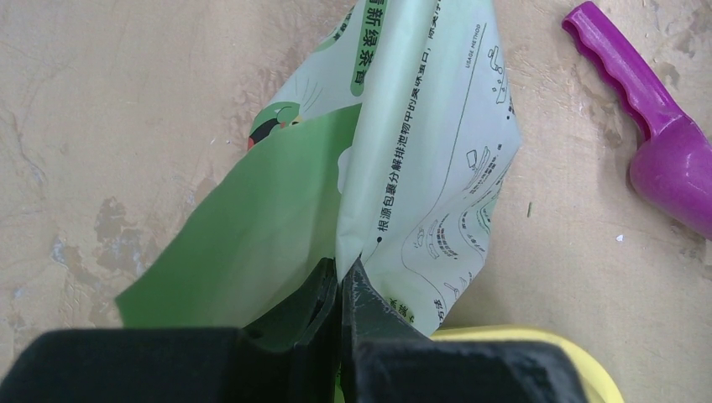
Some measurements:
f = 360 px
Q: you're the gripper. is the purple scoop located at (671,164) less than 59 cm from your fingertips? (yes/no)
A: yes
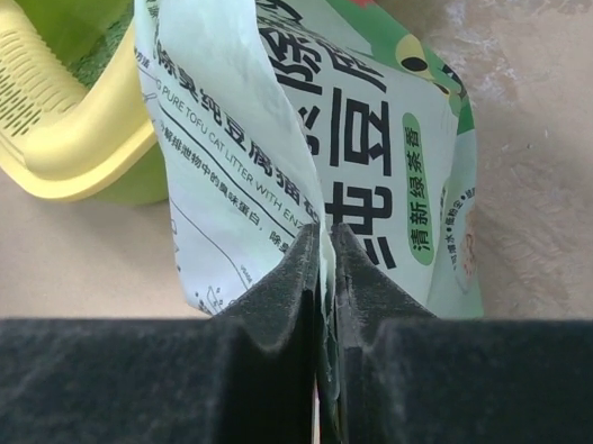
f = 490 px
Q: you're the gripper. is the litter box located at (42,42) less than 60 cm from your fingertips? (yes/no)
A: yes
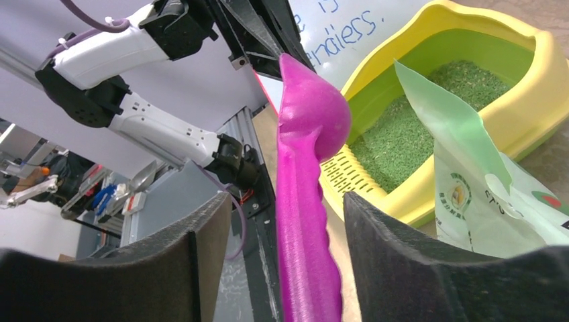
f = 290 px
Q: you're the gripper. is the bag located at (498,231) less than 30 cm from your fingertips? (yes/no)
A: yes
